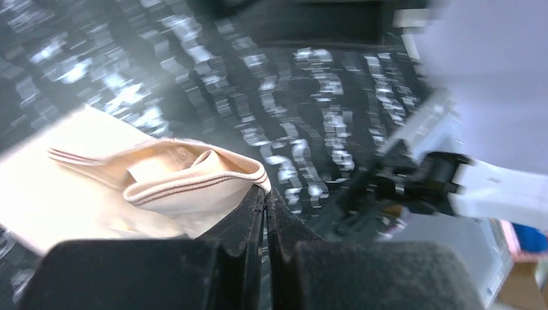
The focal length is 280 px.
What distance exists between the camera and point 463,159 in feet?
1.26

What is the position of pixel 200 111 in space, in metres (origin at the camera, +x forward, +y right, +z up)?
(0.344, -0.084, 0.057)

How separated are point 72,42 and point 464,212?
505 mm

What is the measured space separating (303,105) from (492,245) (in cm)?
69.0

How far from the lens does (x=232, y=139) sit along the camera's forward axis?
0.36 meters

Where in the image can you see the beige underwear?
[129,194]

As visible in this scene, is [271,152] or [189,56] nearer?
[189,56]

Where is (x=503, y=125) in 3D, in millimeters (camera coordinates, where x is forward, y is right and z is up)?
(570, 484, 66)

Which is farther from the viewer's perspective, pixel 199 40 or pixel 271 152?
pixel 271 152

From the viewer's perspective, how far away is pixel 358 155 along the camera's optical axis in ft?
1.58

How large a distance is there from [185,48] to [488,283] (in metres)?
0.90

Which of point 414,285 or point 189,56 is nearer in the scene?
point 414,285

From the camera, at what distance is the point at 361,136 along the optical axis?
1.590 feet

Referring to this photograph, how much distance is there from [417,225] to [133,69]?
56.8 centimetres

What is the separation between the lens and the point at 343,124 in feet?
1.52

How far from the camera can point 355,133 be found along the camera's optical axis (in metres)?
0.48

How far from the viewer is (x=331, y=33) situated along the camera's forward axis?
0.498 ft

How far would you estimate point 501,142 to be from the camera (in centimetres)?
59.4
